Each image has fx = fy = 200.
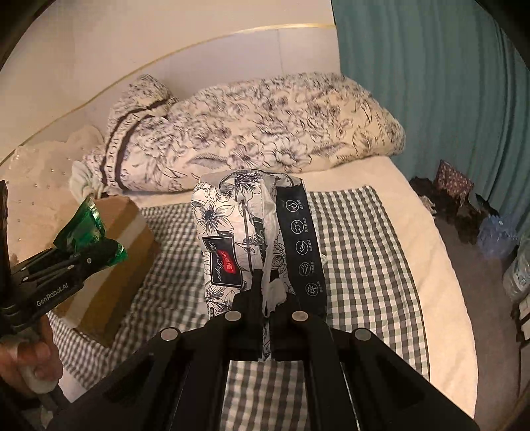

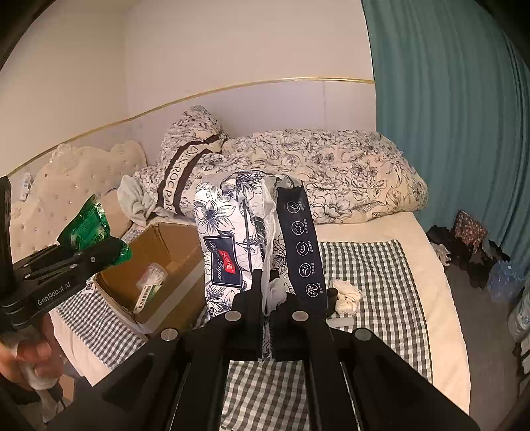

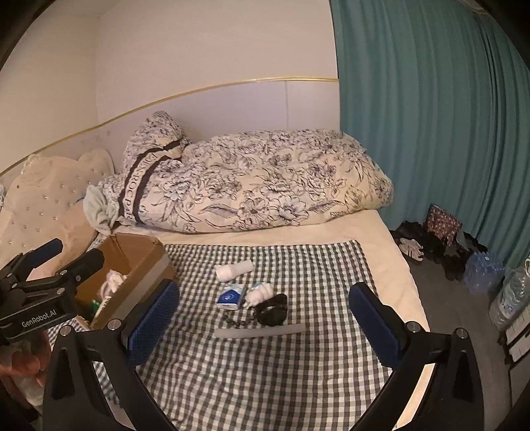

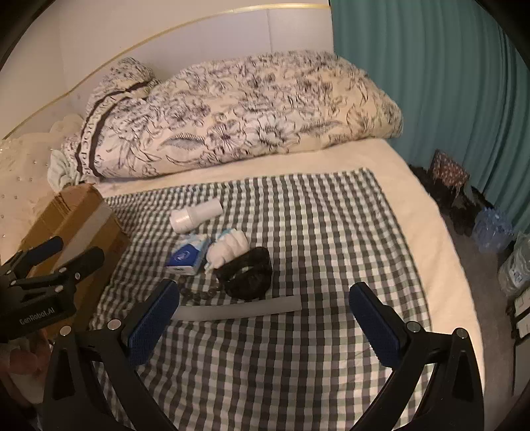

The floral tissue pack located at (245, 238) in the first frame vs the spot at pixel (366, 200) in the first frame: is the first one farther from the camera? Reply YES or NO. NO
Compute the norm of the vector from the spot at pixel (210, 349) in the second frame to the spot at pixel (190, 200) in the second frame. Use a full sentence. Taking depth into account, the spot at pixel (210, 349) in the second frame and the spot at pixel (190, 200) in the second frame are 722mm apart.
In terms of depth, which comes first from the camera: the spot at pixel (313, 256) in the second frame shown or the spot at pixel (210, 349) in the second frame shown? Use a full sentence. Looking at the spot at pixel (313, 256) in the second frame shown and the spot at pixel (210, 349) in the second frame shown, the camera sits closer to the spot at pixel (210, 349) in the second frame shown.
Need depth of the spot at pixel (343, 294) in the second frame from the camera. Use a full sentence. Along the camera's viewing axis, the spot at pixel (343, 294) in the second frame is 398mm out.
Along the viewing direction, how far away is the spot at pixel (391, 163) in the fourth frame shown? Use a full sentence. The depth of the spot at pixel (391, 163) in the fourth frame shown is 424mm.
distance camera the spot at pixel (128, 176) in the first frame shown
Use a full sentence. The estimated depth of the spot at pixel (128, 176) in the first frame shown from the camera is 564mm.
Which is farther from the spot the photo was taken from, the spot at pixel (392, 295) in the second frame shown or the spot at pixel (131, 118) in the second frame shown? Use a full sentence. Between the spot at pixel (392, 295) in the second frame shown and the spot at pixel (131, 118) in the second frame shown, the object deeper in the scene is the spot at pixel (131, 118) in the second frame shown.
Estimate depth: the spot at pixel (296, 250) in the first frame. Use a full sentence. The camera's distance to the spot at pixel (296, 250) in the first frame comes out to 146mm.
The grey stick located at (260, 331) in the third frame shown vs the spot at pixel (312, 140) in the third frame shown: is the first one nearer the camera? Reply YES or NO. YES
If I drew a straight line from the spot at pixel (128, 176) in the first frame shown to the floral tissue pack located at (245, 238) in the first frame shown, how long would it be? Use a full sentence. Measured point to point, the spot at pixel (128, 176) in the first frame shown and the floral tissue pack located at (245, 238) in the first frame shown are 640mm apart.
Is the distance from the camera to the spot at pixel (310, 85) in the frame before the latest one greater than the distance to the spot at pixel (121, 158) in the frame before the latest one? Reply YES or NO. NO
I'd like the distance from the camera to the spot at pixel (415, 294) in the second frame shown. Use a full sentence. The spot at pixel (415, 294) in the second frame shown sits 363mm from the camera.
